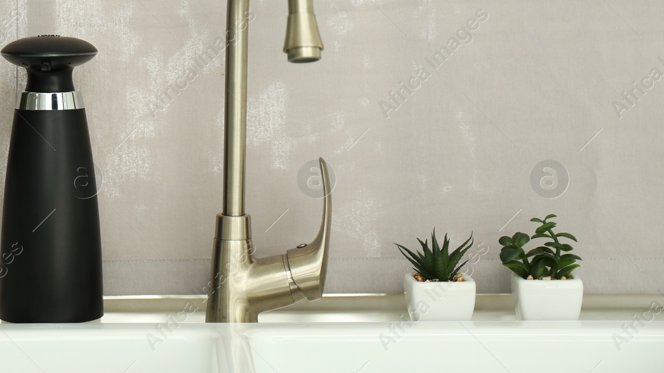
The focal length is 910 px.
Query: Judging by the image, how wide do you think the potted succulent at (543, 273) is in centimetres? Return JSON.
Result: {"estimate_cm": 5.7}
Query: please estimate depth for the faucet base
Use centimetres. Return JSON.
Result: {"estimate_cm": 67.3}
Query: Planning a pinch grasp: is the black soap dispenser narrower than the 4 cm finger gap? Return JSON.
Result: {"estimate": false}
